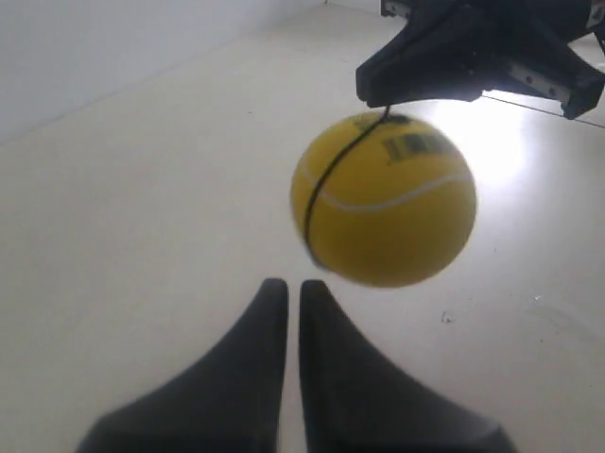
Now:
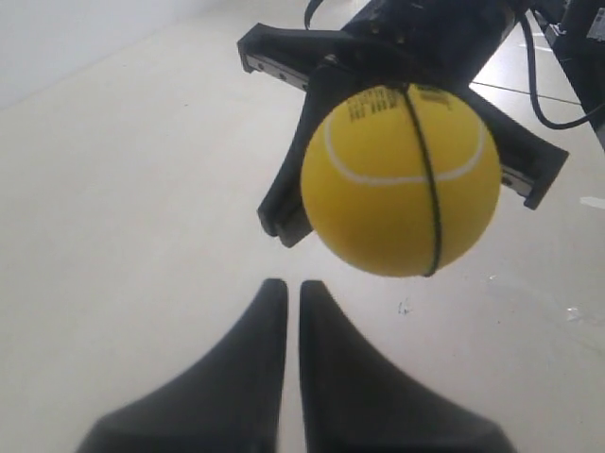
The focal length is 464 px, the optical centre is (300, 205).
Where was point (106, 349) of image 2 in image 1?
[170, 324]
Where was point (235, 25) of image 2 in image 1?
[300, 40]
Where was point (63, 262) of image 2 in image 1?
[136, 245]
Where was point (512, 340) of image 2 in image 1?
[553, 359]
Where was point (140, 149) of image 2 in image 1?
[207, 150]
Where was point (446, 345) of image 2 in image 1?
[486, 357]
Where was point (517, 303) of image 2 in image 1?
[561, 325]
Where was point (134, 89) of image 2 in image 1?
[204, 94]
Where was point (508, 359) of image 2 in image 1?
[547, 377]
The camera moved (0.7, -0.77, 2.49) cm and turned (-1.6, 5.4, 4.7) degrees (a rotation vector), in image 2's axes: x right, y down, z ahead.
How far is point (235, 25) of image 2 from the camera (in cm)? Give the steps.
Same point in image 1: (300, 40)
Lens distortion: small
With the camera's turn undone = (300, 40) rotated by (1.6, -5.4, -4.7) degrees = (242, 27)
Parallax in x = 242 - 235 = 7 px, too small to triangulate
Depth by eye ≈ 85.8 cm
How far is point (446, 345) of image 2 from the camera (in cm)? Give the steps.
Same point in image 1: (486, 357)
Lens distortion: small
With the camera's turn undone = (486, 357) rotated by (1.6, -5.4, -4.7) degrees = (446, 325)
Parallax in y = 325 - 345 = -20 px
Pixels from centre = 325 - 205 = 120 px
Depth = (focal length · move down - pixels from centre · move ahead) / parallax = (464 · (-0.77) - 120 · 2.49) / (-20) = (-357.28 - 298.8) / (-20) = -656.08 / (-20) = 32.8 cm
